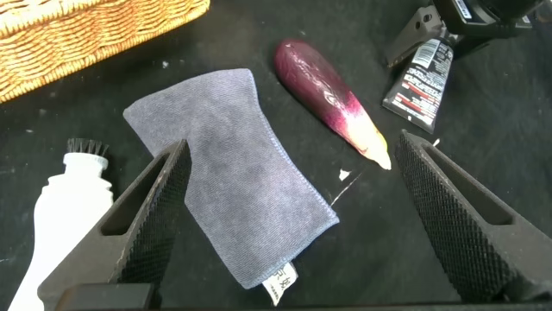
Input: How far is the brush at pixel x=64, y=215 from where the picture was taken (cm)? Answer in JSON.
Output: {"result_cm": 17.4}
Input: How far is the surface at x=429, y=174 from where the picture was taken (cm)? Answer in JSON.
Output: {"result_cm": 9.7}
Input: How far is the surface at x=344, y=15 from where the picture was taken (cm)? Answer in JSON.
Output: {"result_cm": 35.3}
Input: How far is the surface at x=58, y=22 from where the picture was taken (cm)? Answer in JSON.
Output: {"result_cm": 18.4}
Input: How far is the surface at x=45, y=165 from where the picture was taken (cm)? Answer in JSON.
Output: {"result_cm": 20.6}
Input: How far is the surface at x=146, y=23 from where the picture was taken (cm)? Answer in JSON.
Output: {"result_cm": 24.2}
